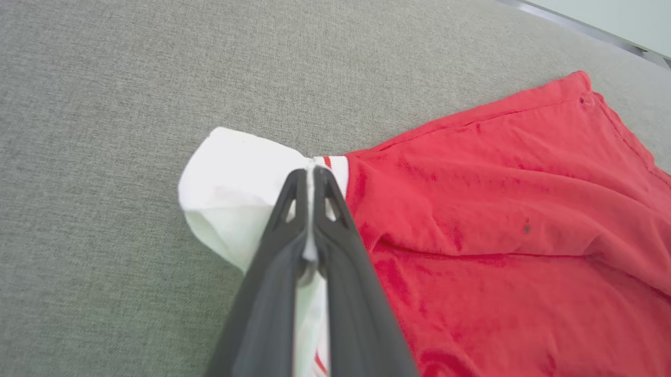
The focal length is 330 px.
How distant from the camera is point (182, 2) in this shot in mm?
196

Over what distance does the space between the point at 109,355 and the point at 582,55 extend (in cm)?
49.2

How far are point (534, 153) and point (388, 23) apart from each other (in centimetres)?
14.7

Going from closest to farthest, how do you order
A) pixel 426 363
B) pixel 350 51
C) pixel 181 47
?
pixel 426 363 → pixel 181 47 → pixel 350 51

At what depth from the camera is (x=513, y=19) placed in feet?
1.203

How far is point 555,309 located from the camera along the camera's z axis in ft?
0.647

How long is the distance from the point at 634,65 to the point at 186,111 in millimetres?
546

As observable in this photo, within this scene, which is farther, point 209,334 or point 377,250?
point 377,250

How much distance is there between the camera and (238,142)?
146 mm

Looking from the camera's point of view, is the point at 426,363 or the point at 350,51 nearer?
the point at 426,363

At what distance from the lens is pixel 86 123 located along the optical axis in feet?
0.478

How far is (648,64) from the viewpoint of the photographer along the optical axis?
1.505 feet

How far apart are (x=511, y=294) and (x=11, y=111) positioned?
0.896ft

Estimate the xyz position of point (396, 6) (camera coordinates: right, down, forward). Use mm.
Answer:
(54, -161, 282)

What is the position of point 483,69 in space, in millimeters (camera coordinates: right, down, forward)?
(124, -101, 280)

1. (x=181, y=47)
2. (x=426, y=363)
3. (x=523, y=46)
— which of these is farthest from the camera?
(x=523, y=46)

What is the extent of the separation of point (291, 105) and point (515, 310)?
166mm

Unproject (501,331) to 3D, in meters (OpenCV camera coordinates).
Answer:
(0.083, 0.072, 0.180)

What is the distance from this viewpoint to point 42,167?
0.434 ft

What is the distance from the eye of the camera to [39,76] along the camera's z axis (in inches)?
5.72

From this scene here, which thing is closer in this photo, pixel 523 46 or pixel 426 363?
pixel 426 363

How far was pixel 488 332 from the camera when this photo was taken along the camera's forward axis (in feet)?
0.583
